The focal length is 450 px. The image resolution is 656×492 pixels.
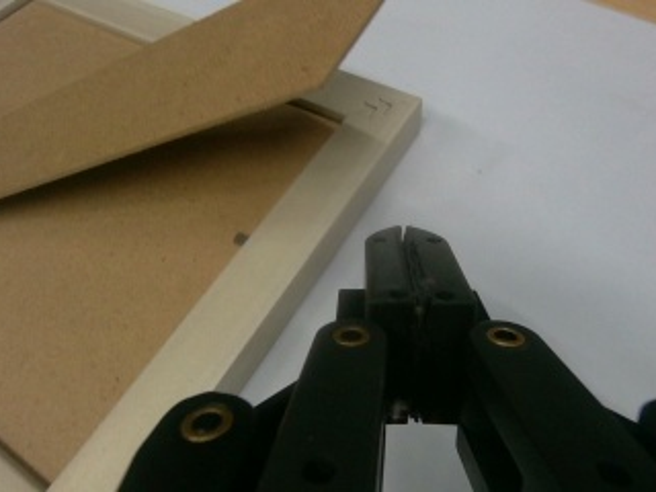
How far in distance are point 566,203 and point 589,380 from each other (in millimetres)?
69

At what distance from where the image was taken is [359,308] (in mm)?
90

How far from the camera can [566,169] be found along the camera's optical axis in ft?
0.583

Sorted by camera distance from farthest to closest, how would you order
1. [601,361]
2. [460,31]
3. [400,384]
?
[460,31] → [601,361] → [400,384]

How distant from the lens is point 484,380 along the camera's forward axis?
0.214 feet

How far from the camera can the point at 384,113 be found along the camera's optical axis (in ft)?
0.599

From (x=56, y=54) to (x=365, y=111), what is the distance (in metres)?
0.184

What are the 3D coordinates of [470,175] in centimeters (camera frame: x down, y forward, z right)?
(-2.9, 18.2, 5.9)

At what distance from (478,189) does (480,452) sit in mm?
128

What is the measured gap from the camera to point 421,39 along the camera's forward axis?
0.228 m

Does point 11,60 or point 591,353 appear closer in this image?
point 591,353

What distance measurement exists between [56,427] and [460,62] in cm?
22.3

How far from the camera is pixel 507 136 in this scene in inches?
7.48

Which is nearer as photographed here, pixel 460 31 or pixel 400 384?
pixel 400 384

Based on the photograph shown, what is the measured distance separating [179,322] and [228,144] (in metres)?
0.080

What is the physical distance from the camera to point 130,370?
0.151 m

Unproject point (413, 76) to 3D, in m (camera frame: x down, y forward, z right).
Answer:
(-0.083, 0.215, 0.042)

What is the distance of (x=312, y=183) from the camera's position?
170mm

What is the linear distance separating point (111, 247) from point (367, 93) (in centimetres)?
12.1

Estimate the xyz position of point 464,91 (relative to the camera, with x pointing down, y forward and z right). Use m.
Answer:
(-0.073, 0.206, 0.065)

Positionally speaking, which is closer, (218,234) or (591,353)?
(591,353)

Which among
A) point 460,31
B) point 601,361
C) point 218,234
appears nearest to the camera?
point 601,361

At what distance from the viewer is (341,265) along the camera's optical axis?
168 millimetres
